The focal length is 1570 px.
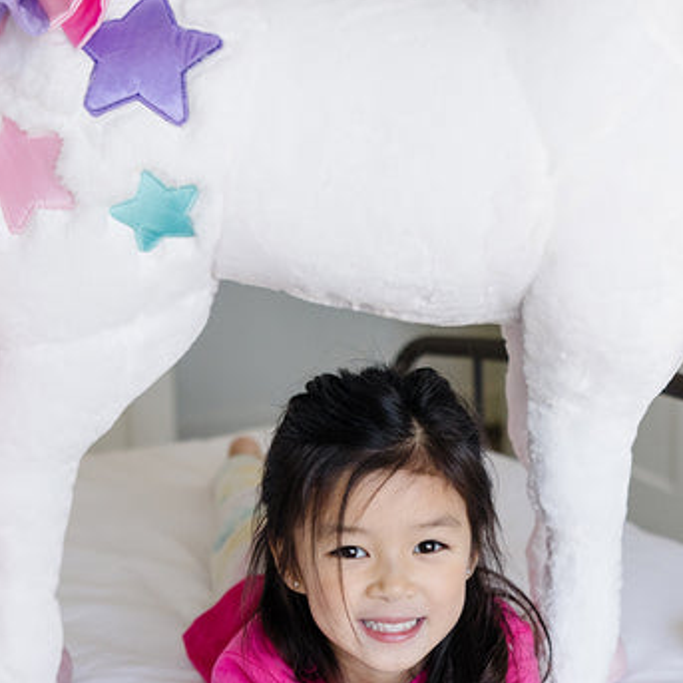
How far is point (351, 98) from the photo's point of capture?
3.24 ft

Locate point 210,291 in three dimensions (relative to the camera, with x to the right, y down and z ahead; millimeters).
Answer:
(-88, -33, 1074)

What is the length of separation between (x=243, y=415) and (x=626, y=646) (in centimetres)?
240

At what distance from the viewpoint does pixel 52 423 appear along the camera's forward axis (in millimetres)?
1058

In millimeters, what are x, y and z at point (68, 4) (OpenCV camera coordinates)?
(-163, -202, 974)

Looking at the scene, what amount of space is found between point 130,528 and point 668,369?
796 millimetres

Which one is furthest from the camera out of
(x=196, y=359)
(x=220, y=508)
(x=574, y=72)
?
(x=196, y=359)

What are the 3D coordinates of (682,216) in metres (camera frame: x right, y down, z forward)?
(0.22, -0.08, 0.98)

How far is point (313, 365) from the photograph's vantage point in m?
3.67

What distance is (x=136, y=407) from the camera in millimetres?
2791

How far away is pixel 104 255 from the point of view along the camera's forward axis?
1.00 metres

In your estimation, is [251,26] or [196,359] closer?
[251,26]

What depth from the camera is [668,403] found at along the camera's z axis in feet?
8.43

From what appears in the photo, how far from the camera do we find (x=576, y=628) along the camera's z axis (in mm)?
1090

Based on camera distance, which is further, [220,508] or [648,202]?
[220,508]

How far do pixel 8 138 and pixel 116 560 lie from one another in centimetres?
66

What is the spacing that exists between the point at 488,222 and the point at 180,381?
8.78 ft

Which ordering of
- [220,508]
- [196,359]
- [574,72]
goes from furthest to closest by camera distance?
[196,359]
[220,508]
[574,72]

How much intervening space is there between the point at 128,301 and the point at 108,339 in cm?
3

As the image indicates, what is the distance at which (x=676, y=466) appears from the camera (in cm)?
260

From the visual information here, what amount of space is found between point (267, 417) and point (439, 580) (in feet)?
8.79

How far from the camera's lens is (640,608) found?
1.38 metres
